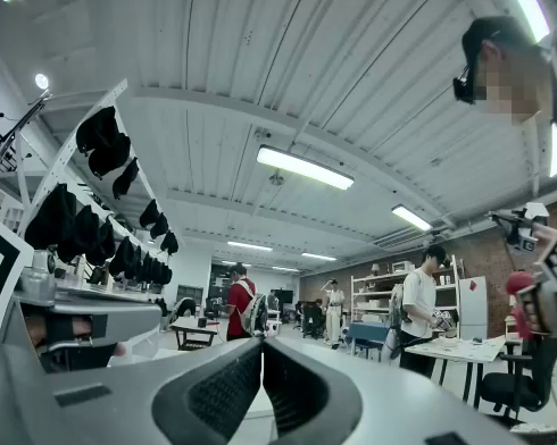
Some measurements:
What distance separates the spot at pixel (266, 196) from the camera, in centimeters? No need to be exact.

316 cm

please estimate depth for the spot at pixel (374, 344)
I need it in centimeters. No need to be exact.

221 cm

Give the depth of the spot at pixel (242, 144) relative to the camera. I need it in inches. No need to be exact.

83 in

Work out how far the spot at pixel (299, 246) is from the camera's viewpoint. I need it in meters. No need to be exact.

5.22 m

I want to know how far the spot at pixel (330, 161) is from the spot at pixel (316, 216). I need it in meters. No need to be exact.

1.58 m

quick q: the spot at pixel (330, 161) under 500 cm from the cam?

yep

